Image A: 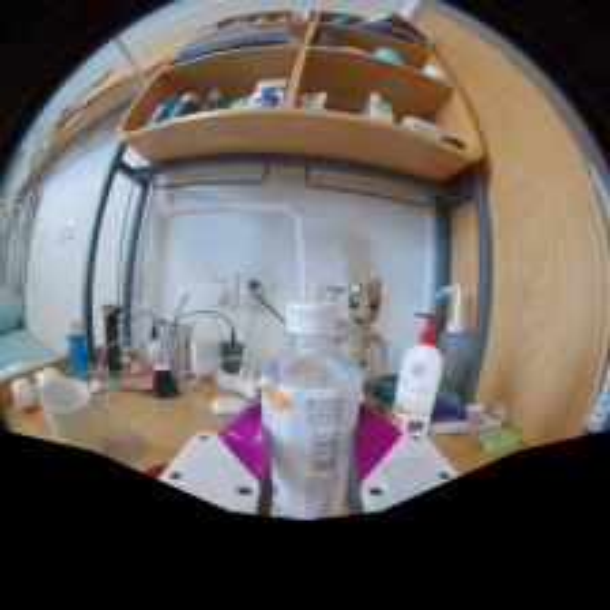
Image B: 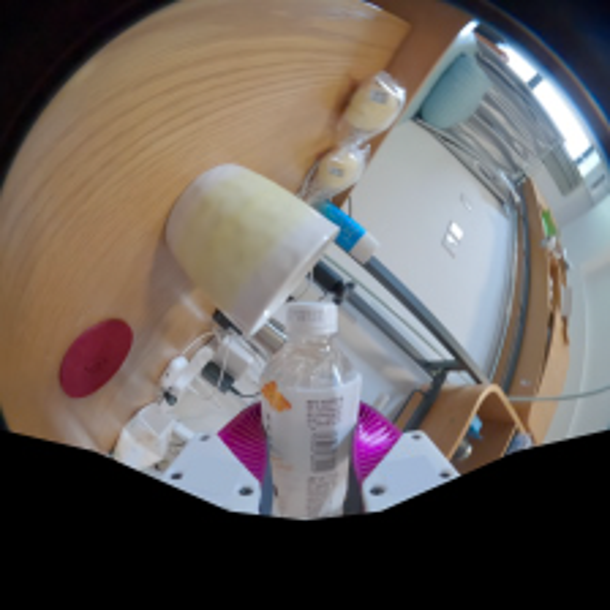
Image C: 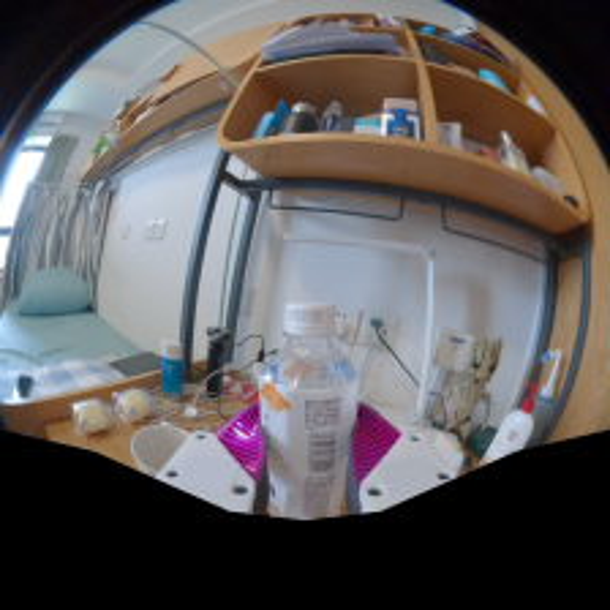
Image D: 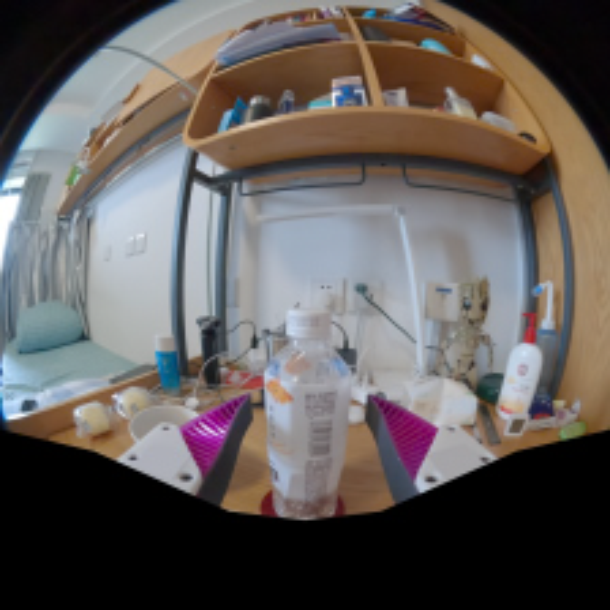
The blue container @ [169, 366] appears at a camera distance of three hundred eighty-seven millimetres.
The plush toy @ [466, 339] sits three hundred sixty-nine millimetres from the camera.
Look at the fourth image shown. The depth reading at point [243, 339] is six hundred forty-eight millimetres.
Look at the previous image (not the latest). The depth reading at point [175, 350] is three hundred eighty-six millimetres.
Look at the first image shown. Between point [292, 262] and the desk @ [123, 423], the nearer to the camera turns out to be the desk @ [123, 423].
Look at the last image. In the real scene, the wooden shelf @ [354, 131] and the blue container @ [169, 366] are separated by five hundred forty-eight millimetres, point to point.
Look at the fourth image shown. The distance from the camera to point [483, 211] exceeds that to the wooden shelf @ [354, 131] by one hundred six millimetres.
